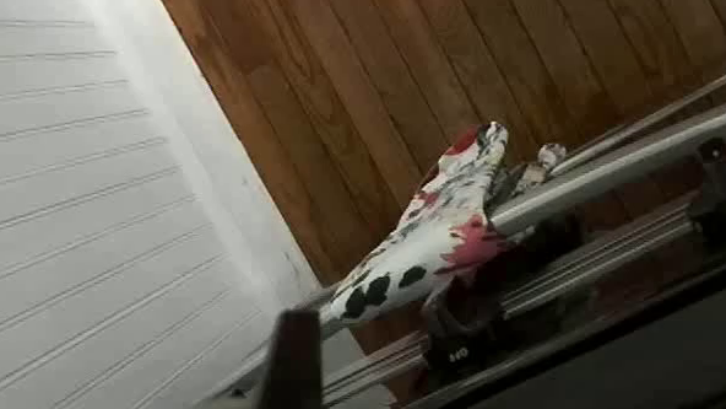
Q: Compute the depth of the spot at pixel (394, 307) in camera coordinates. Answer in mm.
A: 553
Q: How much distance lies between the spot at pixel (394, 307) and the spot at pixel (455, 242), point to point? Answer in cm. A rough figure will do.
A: 6
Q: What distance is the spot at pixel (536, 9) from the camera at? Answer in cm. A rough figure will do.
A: 129
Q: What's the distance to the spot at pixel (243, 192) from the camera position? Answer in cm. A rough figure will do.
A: 137
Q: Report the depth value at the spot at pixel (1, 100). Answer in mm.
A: 984
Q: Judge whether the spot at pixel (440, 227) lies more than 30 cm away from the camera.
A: yes
